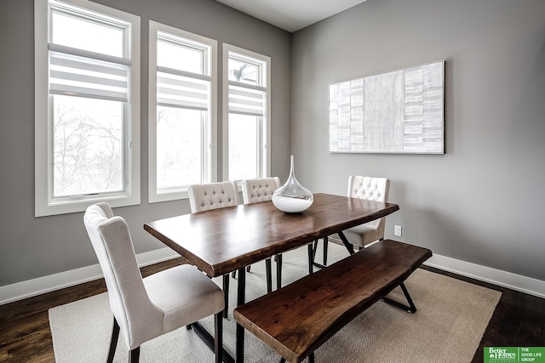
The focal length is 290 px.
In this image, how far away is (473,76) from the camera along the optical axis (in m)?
2.77

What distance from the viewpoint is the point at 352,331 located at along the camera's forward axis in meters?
1.98

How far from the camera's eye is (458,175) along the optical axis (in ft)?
9.54

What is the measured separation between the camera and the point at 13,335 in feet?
6.35

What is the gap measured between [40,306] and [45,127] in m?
1.49

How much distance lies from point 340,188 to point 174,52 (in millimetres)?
2691

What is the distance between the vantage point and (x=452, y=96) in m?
2.90

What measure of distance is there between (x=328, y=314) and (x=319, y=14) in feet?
12.6

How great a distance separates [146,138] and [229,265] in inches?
90.2

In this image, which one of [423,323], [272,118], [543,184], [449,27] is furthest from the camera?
[272,118]

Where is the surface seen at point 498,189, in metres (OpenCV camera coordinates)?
(2.10, 0.07, 2.68)

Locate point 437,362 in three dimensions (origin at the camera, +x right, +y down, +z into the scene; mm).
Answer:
(960, 1056, 1676)

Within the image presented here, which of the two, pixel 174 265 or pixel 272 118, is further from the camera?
pixel 272 118

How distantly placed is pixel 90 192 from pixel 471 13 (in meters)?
4.08

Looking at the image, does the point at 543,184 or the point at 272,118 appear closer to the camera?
the point at 543,184

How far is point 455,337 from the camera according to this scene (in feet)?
6.23

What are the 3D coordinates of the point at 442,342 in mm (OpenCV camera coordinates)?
(1095, 1037, 1854)

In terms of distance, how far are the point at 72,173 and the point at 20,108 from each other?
67cm

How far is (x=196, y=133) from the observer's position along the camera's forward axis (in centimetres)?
360

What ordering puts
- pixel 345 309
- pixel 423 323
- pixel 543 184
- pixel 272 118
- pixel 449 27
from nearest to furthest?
pixel 345 309 → pixel 423 323 → pixel 543 184 → pixel 449 27 → pixel 272 118

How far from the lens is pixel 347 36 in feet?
12.3

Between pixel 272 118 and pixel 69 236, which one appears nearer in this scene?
pixel 69 236

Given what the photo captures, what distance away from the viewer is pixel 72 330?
78.4 inches
